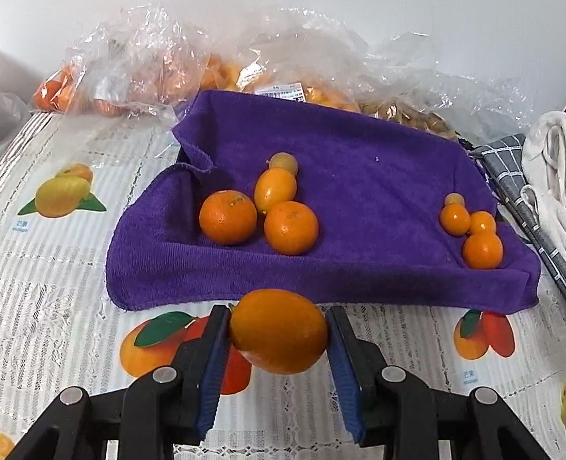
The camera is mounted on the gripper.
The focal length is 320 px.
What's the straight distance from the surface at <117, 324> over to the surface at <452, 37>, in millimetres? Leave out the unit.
559
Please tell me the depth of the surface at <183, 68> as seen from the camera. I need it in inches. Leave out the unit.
12.1
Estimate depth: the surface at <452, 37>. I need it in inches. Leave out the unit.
14.9
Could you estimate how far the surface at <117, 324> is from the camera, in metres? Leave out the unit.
0.177
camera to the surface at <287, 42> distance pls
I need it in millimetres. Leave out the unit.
337
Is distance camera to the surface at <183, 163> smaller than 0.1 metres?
no
